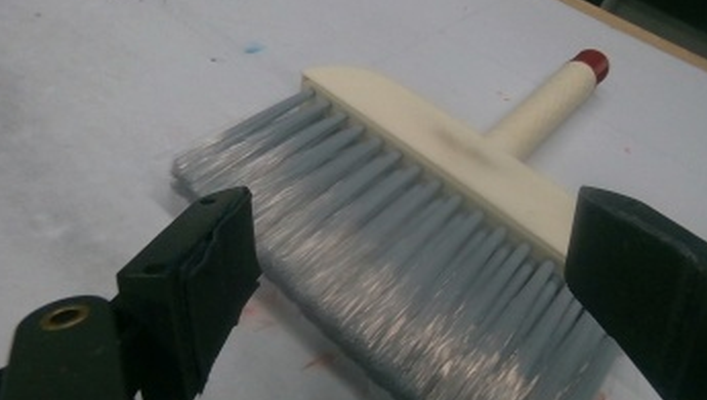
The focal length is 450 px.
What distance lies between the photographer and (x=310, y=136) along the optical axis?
17.3cm

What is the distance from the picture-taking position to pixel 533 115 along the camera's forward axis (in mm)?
213

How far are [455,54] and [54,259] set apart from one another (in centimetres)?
23.1

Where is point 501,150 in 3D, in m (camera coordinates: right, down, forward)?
(0.059, -0.020, 0.174)

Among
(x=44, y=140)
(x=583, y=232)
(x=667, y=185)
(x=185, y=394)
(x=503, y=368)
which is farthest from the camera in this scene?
(x=667, y=185)

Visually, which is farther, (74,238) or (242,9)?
(242,9)

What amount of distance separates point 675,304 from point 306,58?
0.209 m

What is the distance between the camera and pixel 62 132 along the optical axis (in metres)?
0.175

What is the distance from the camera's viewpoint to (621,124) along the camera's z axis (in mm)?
255

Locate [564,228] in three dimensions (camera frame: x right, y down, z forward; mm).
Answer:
(74, 10, 152)

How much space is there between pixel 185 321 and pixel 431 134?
128mm

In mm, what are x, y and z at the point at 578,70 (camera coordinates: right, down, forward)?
(125, -72, 240)

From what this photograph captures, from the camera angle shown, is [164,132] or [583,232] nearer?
[583,232]

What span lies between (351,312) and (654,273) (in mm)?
81

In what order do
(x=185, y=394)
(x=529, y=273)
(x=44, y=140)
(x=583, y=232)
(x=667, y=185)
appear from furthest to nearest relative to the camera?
1. (x=667, y=185)
2. (x=44, y=140)
3. (x=529, y=273)
4. (x=583, y=232)
5. (x=185, y=394)

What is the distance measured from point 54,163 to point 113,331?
13.1 cm

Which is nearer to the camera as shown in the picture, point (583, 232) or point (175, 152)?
point (583, 232)

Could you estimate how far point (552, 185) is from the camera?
0.544ft

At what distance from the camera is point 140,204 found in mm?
160

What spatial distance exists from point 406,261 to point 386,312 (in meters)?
0.019

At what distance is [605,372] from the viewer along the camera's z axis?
0.428ft

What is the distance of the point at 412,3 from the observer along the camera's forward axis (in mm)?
310

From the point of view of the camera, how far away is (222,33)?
0.240 meters
